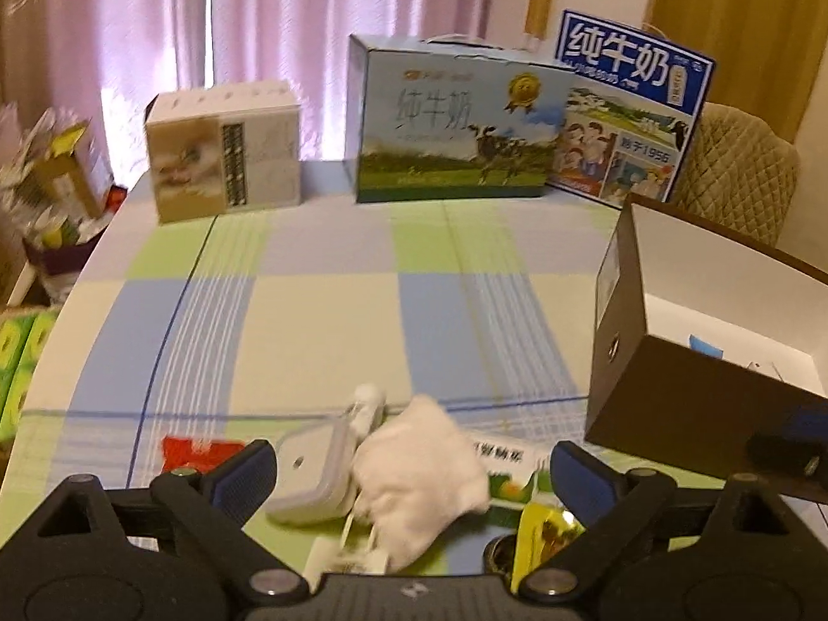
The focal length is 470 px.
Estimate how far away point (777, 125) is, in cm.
71.4
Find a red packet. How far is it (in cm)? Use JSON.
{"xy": [194, 452], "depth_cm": 28.8}
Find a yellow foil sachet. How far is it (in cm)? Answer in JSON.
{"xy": [545, 531], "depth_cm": 26.4}
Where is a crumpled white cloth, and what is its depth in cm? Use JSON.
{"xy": [421, 480], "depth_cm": 24.9}
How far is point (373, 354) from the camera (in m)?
0.405
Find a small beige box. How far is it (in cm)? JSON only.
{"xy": [225, 151], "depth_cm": 48.0}
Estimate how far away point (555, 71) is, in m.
0.518
